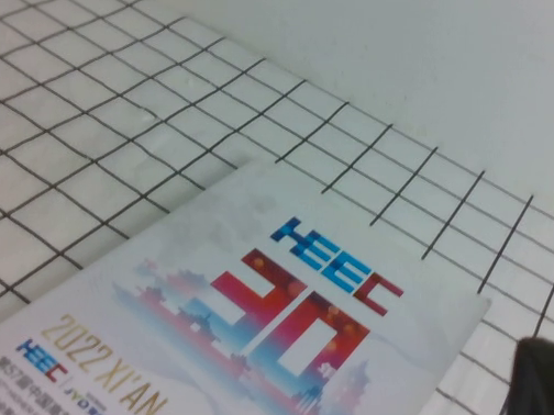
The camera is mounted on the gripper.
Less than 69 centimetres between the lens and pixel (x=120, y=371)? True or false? true
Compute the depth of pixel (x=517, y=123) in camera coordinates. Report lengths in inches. The depth is 22.7 inches.
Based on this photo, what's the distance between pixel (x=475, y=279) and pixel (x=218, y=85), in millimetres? About 289 millimetres, straight-line.
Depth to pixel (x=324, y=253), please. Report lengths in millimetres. Pixel (x=324, y=253) sits about 475 millimetres away.
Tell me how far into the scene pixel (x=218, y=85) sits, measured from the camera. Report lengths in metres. Looks like 0.620 metres.
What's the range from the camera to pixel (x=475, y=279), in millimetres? The depth is 513 millimetres.
